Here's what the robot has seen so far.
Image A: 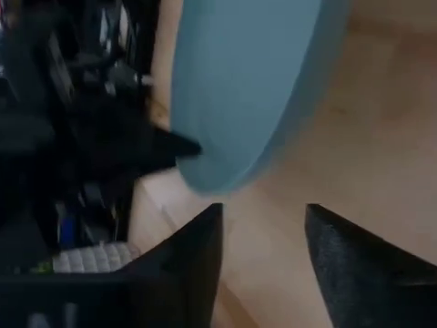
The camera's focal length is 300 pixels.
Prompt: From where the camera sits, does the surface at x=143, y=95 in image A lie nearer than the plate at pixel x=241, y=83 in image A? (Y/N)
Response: N

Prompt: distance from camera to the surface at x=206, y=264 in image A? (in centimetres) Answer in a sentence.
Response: The picture puts the surface at x=206, y=264 in image A at a depth of 7.4 centimetres.

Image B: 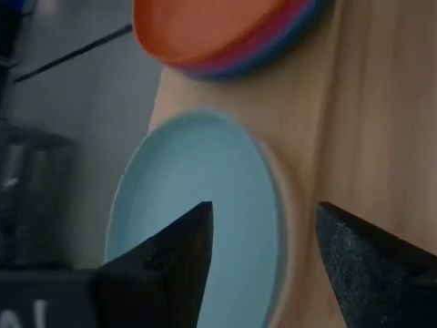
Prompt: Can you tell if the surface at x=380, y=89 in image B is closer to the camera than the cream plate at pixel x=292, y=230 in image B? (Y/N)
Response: N

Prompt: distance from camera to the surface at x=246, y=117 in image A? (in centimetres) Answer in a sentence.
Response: Relative to the camera, the surface at x=246, y=117 in image A sits at a depth of 18.4 centimetres.

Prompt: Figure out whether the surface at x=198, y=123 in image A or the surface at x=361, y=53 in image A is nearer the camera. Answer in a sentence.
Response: In the depth comparison of the surface at x=361, y=53 in image A and the surface at x=198, y=123 in image A, the closer one is the surface at x=361, y=53 in image A.

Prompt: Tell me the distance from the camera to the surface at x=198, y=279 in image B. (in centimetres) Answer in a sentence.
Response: The depth at the surface at x=198, y=279 in image B is 8.3 centimetres.

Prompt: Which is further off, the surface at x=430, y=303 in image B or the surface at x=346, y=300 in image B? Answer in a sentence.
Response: From the camera's viewpoint, the farther of the surface at x=430, y=303 in image B and the surface at x=346, y=300 in image B is the surface at x=346, y=300 in image B.

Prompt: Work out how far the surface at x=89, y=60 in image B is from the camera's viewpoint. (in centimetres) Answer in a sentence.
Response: In camera coordinates, the surface at x=89, y=60 in image B has a depth of 253.7 centimetres.

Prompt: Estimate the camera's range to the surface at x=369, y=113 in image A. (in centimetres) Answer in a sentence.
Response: Looking through the camera, the surface at x=369, y=113 in image A is about 17.0 centimetres away.

